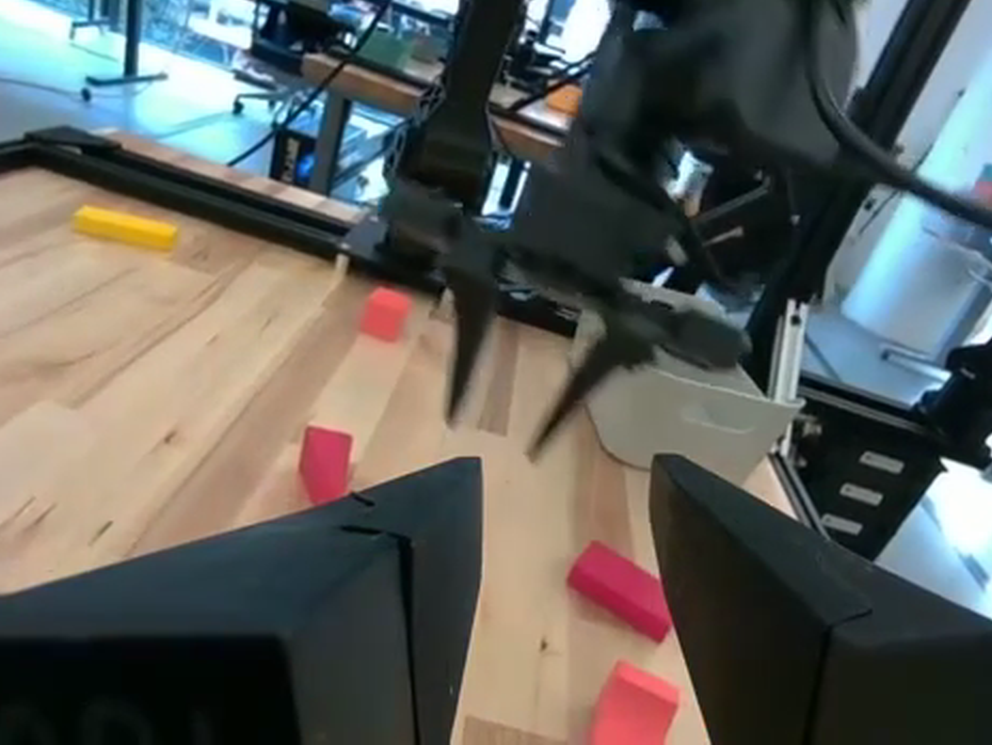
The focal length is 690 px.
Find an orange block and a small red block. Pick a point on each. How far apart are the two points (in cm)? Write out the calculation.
Orange block: at (636, 703), depth ≈ 30.5 cm
Small red block: at (609, 577), depth ≈ 38.8 cm
Difference across the image ≈ 3.1 cm
Depth difference = 38.8 - 30.5 = 8.3 cm
Total distance = √(difference across the image² + depth difference²) = √(3.1² + 8.3²) = 8.9 cm
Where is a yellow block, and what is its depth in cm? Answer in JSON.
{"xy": [101, 223], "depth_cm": 57.5}
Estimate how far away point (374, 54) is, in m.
2.025
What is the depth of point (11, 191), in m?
0.597
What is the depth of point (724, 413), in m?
0.497
